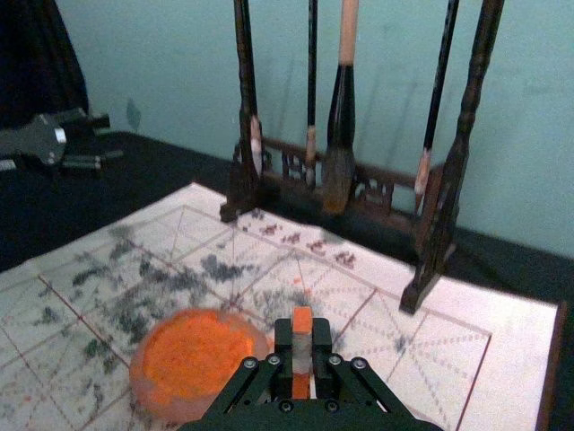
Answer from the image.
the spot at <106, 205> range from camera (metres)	0.520
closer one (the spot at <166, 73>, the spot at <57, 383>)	spot at <57, 383>
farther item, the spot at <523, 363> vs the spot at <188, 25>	spot at <188, 25>
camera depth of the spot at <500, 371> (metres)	0.257
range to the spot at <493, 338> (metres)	0.282
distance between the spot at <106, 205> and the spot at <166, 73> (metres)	0.305
